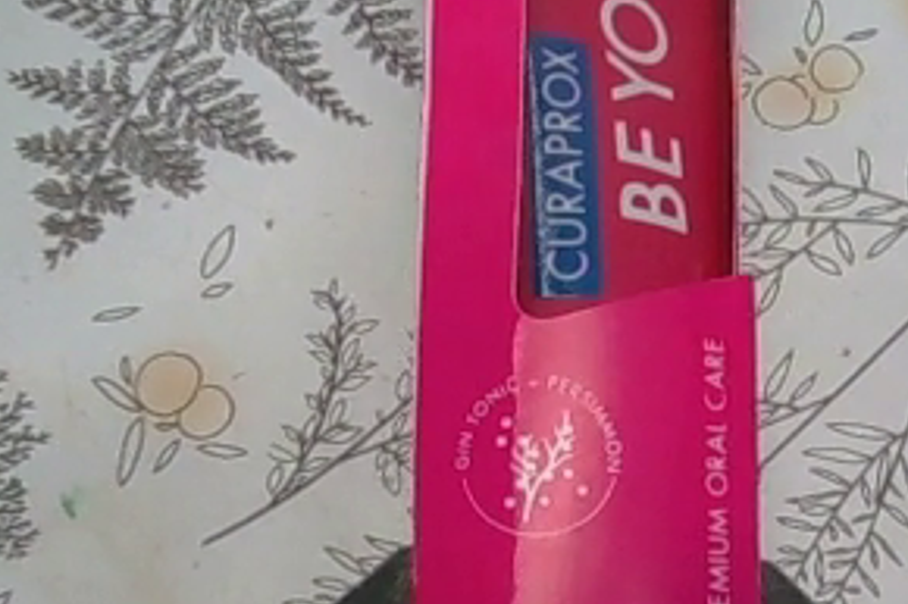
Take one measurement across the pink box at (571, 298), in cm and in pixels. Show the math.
Actual size ≈ 3.4 cm
Opposite edges: (424, 298), (753, 298)
Size in the image = 753 − 424 = 329 px
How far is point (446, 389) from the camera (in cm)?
12.4
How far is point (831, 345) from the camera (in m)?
0.187
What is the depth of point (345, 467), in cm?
18.3
